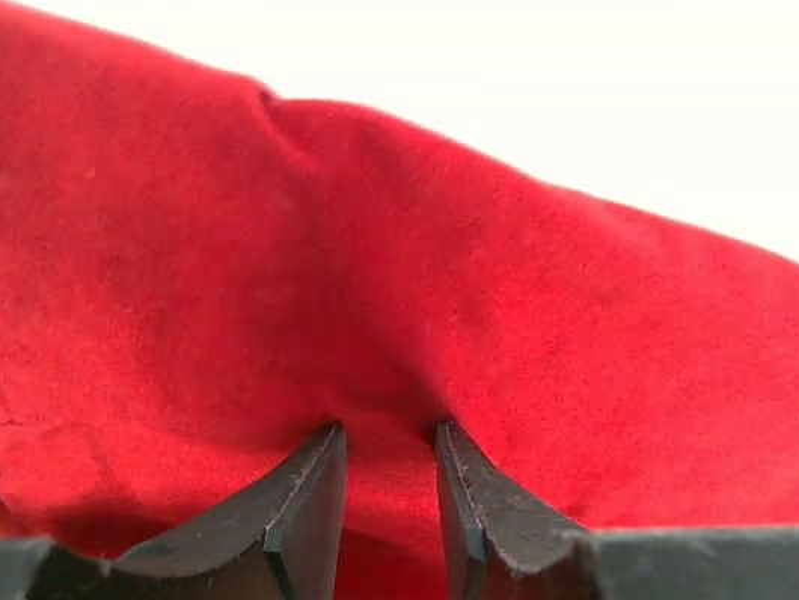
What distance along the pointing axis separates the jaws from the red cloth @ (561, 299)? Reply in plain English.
Moving straight along its axis, the tool tip reaches the level of the red cloth @ (561, 299) after 1.3 centimeters.
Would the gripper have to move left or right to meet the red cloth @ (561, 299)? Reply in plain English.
Relative to my fingers, the red cloth @ (561, 299) is on my right.
